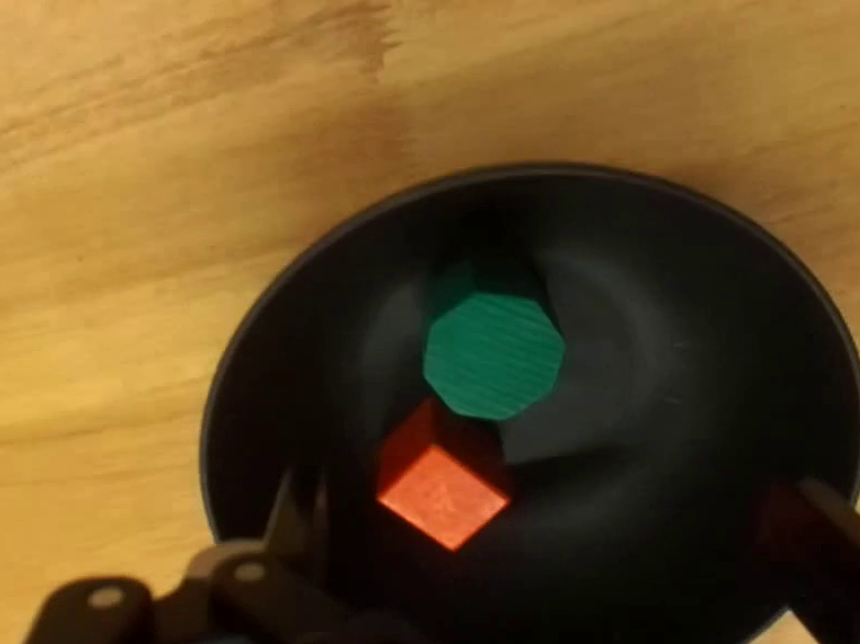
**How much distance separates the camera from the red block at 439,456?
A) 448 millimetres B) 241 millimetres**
B

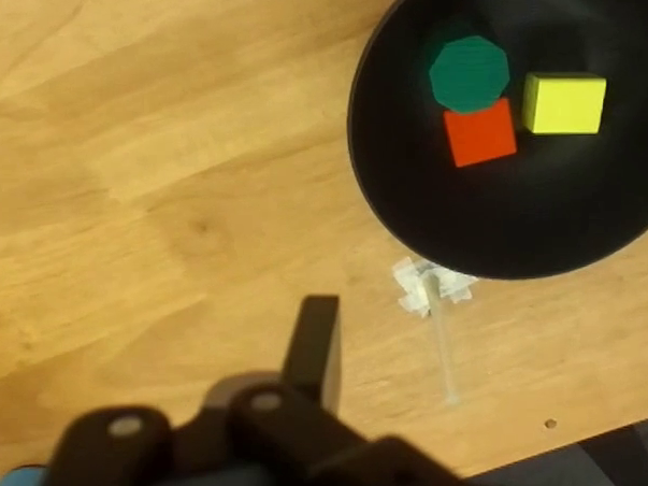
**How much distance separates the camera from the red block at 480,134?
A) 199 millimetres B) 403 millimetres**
B

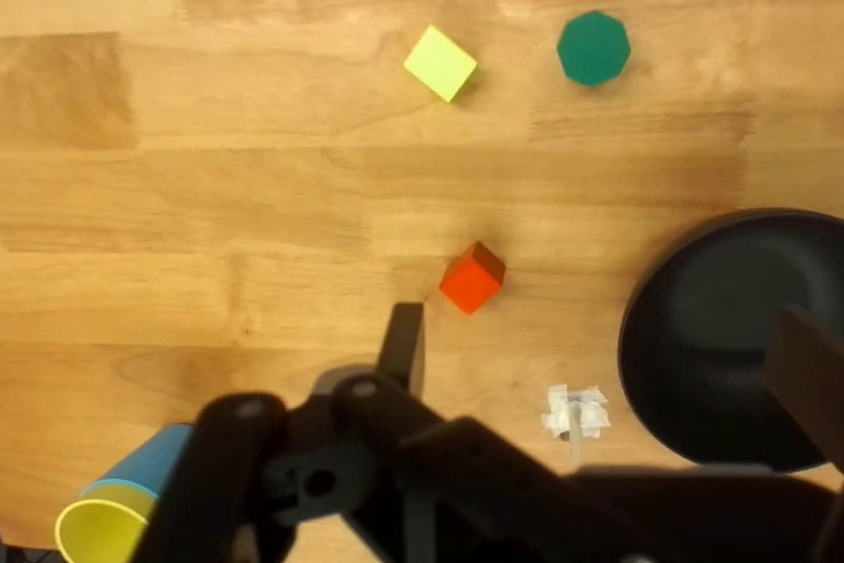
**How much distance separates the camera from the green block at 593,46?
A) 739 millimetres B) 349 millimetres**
B

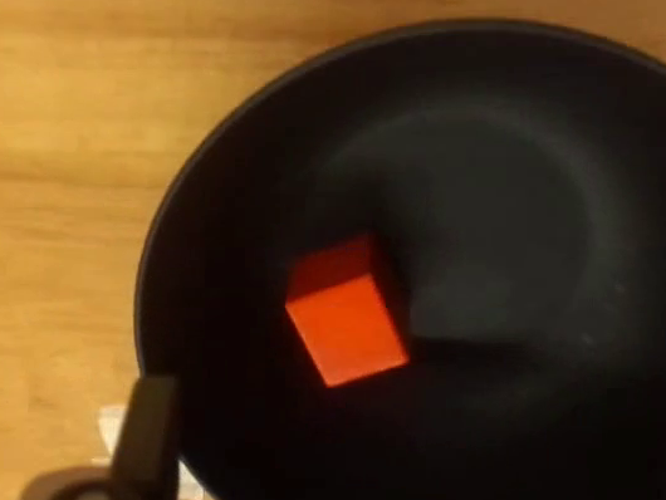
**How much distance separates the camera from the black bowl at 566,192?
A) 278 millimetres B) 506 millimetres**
A

